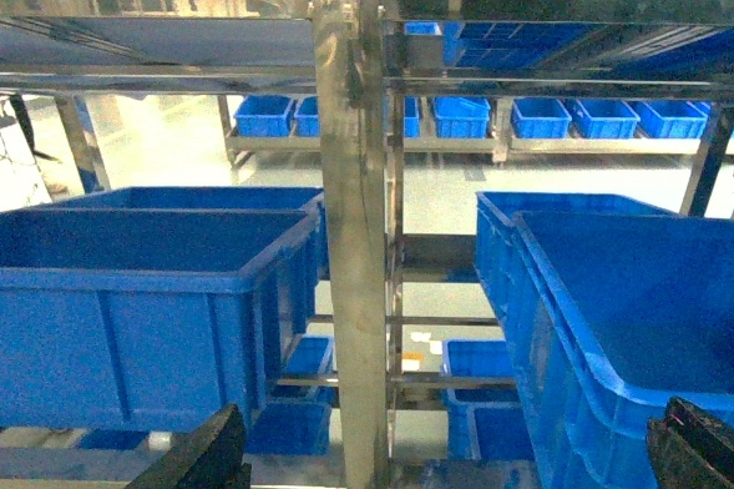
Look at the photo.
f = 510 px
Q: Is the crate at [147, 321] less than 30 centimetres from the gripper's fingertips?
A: No.
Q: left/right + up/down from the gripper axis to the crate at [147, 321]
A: 24.9 centimetres left, 18.6 centimetres down.
